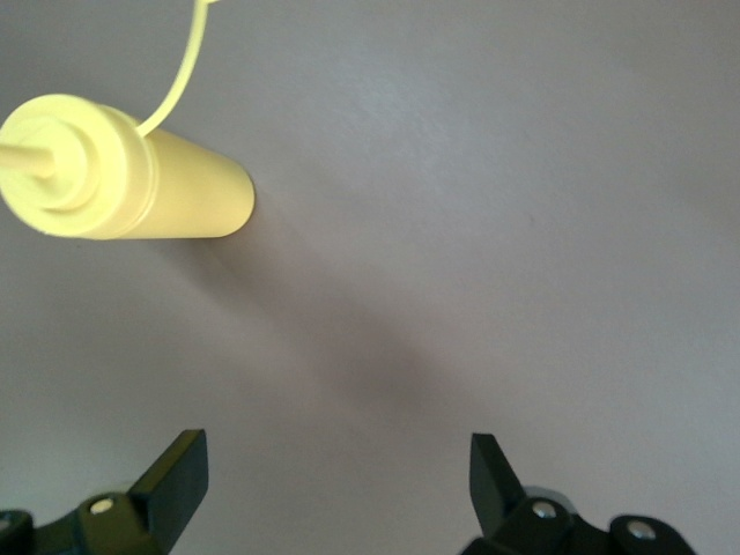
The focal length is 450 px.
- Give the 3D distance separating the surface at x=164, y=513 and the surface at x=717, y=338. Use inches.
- 15.3 in
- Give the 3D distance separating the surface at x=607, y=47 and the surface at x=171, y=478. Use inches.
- 14.8 in
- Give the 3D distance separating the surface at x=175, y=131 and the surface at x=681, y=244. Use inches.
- 15.7 in
